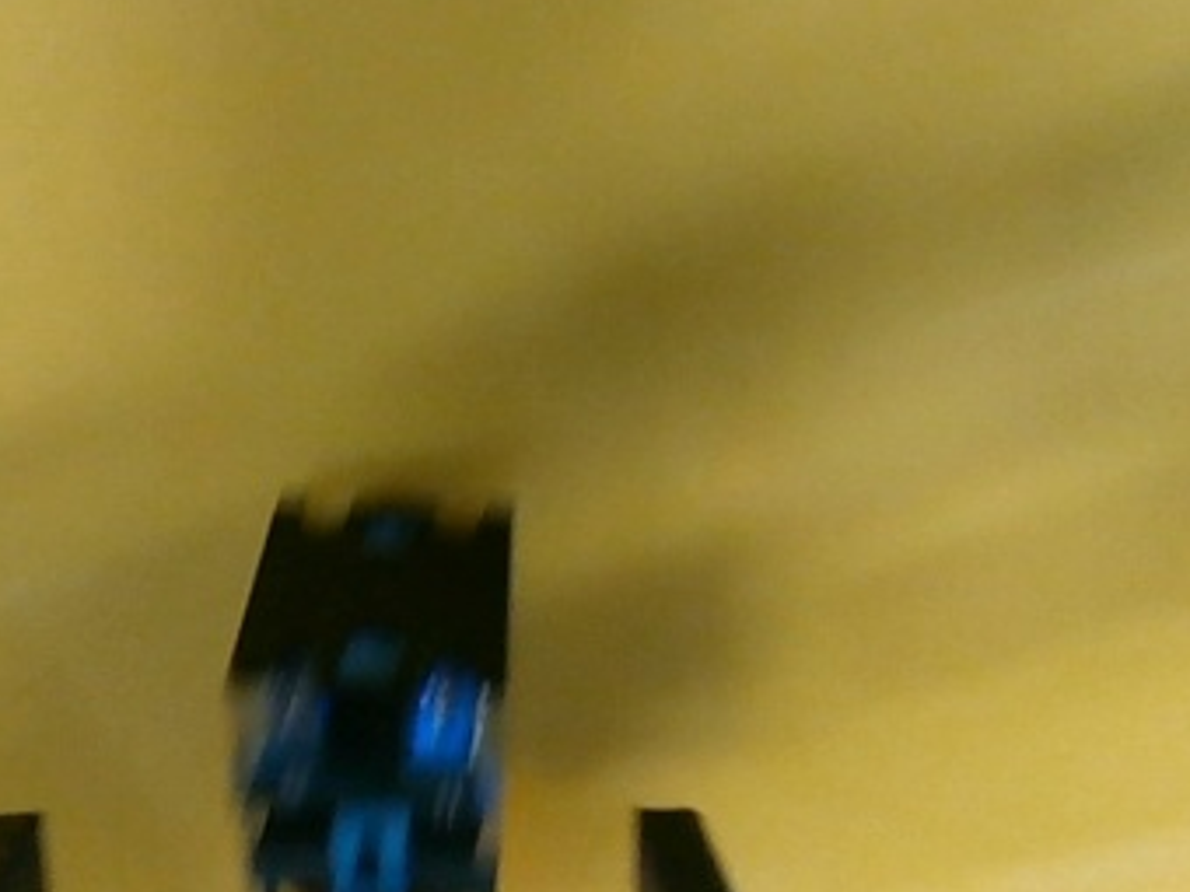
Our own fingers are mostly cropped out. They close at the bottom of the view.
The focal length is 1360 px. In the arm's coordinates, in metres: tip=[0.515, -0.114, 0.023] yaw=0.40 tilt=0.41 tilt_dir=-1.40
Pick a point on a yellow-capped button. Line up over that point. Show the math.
Yellow-capped button: at (376, 816)
Spot straight below the gripper: (338, 862)
Error right in the picture ≈ 0.006 m
Error up in the picture ≈ 0.016 m
Picture right, in the arm's axes = (cos(yaw), sin(yaw)) = (cos(0.40), sin(0.40)) = (0.921, 0.389)
Picture up, in the arm's axes = (-sin(yaw), cos(yaw)) = (-0.389, 0.921)
Move = error right × picture right + error up × picture up = 0.006 × (0.921, 0.389) + 0.016 × (-0.389, 0.921) = (-0.001, 0.017) m
Goal = tip + move = (0.515, -0.114) + (-0.001, 0.017) = (0.514, -0.097) m
Length of the move = √((-0.001)² + 0.017²) = 0.017 m
Lined up before moving (within 0.02 m)? 0.017 < 0.02, so yes
